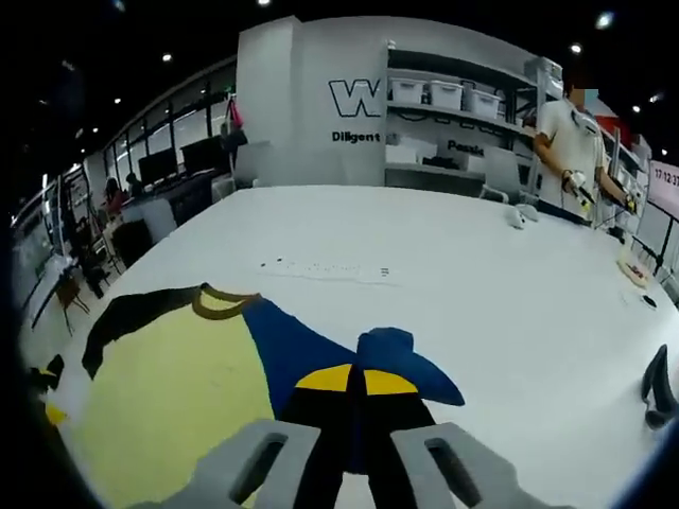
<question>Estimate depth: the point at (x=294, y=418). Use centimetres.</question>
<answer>6.2cm.</answer>
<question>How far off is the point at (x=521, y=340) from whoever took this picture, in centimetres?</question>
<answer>I'd estimate 24.4cm.</answer>
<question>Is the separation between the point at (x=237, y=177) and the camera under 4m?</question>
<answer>yes</answer>
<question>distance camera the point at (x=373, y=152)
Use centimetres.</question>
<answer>That's 226.9cm.</answer>
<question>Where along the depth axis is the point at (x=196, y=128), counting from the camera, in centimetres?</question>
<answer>Roughly 252.8cm from the viewpoint.</answer>
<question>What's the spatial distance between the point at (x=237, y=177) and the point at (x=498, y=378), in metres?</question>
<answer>It's about 2.521m.</answer>
